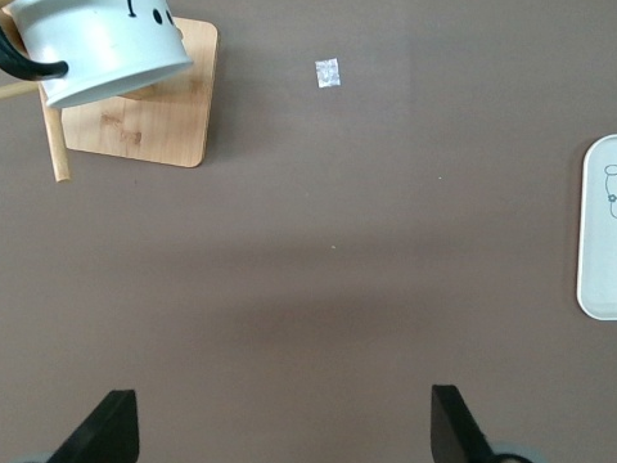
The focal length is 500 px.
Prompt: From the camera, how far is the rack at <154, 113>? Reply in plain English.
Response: The camera is 55.1cm from the rack at <154, 113>.

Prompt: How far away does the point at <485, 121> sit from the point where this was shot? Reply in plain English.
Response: Its depth is about 55.7cm.

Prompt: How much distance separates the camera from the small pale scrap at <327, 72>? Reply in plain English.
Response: Around 55.1cm.

